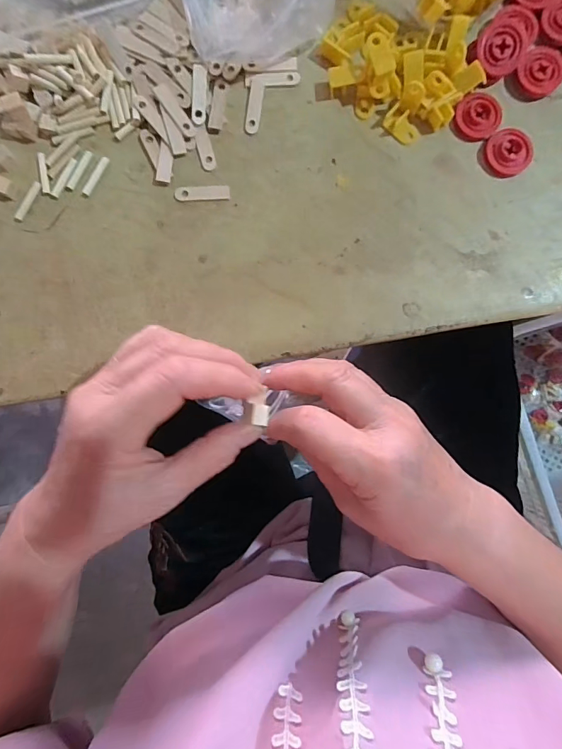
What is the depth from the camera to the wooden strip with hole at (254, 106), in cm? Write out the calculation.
Edge pixels: (258, 76), (250, 135)
True span parallel to the image plane ≈ 4.2 cm
Span in pixels = sqrt((258 - 250)^2 + (135 - 76)^2) = 60 px
Focal length ≈ 400 px
Depth = focal length * true span / span in pixels = 400 * 4.2 / 60 = 28.0 cm
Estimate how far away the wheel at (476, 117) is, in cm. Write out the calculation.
Edge pixels: (452, 119), (502, 118)
True span parallel to the image plane ≈ 3.5 cm
Span in pixels = sqrt((502 - 452)^2 + (119 - 118)^2) = 50 px
Depth = focal length * true span / span in pixels = 400 * 3.5 / 50 = 28.0 cm
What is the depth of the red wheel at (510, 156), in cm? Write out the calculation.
Edge pixels: (480, 153), (533, 153)
True span parallel to the image plane ≈ 3.7 cm
Span in pixels = 533 - 480 = 53 px
Depth = focal length * true span / span in pixels = 400 * 3.7 / 53 = 27.9 cm
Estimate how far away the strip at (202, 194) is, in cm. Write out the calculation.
Edge pixels: (173, 194), (230, 192)
True span parallel to the image plane ≈ 4.0 cm
Span in pixels = sqrt((230 - 173)^2 + (194 - 192)^2) = 57 px
Depth = focal length * true span / span in pixels = 400 * 4.0 / 57 = 28.1 cm
